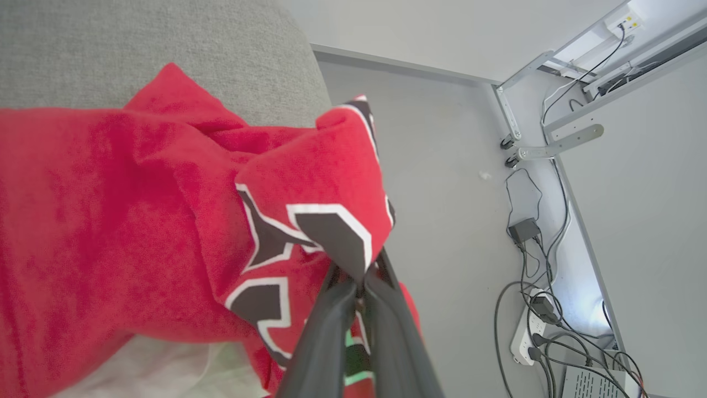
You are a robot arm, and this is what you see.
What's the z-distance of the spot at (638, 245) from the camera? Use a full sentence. The spot at (638, 245) is at a depth of 601 mm.
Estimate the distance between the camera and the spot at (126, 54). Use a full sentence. Judging by eye, the spot at (126, 54) is 191 mm from the camera.
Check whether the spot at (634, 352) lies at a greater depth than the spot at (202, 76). yep
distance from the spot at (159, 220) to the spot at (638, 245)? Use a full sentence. The straight-line distance between the spot at (159, 220) and the spot at (638, 245) is 890 mm.
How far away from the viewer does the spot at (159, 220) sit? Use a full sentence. The range from the camera to the spot at (159, 220) is 123 mm.
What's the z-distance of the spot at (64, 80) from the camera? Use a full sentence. The spot at (64, 80) sits 164 mm from the camera.
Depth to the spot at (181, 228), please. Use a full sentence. The spot at (181, 228) appears at a camera distance of 125 mm.
